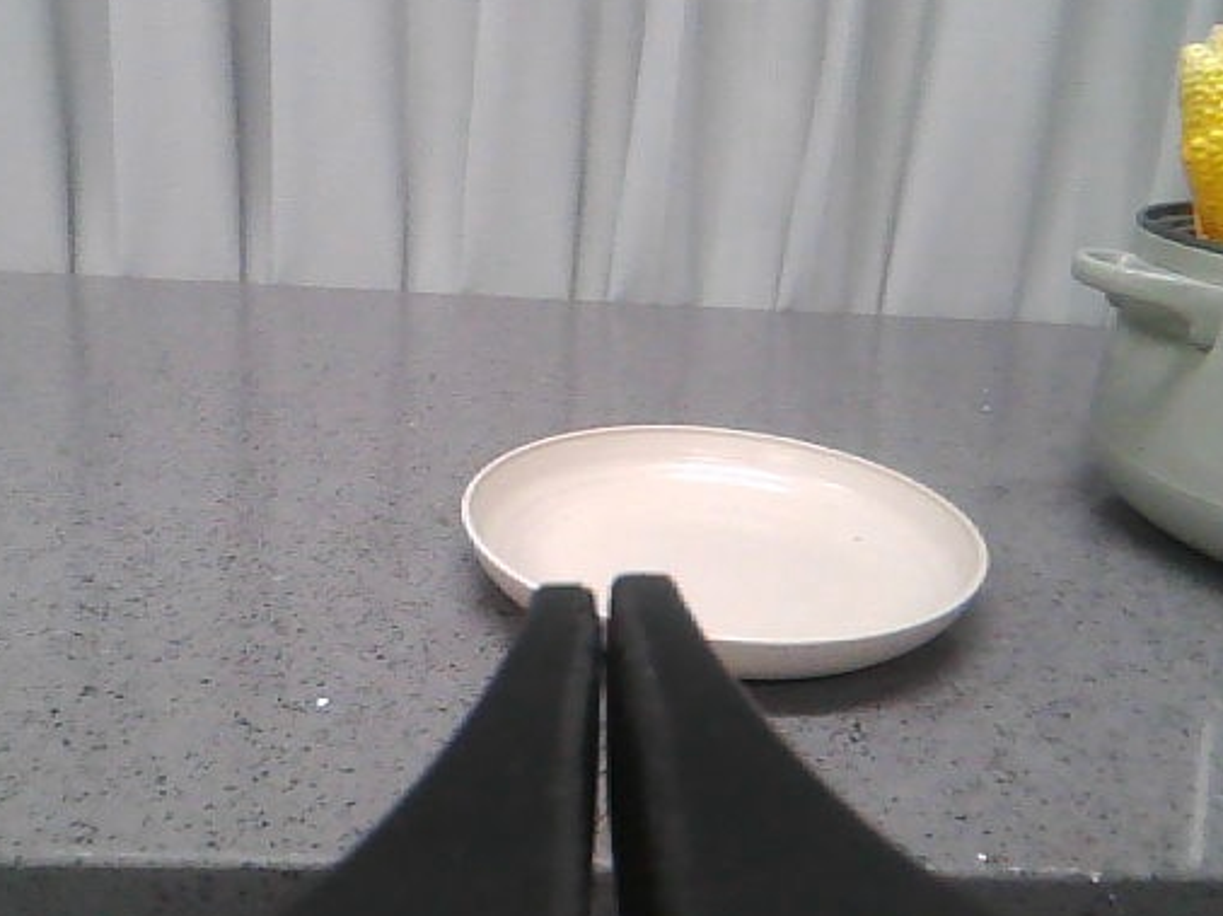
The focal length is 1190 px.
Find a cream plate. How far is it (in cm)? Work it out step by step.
Position in the image: (723, 540)
Opposite edges: (474, 478), (963, 612)
Span in the image = sqrt((963 - 474)^2 + (612 - 478)^2) = 507 px
Physical span: about 19.3 cm
Depth = focal length * physical span / span in the image = 1190 * 19.3 / 507 = 45.3 cm
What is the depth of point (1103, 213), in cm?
93.8
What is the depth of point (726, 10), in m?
0.87
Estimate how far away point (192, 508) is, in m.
0.50
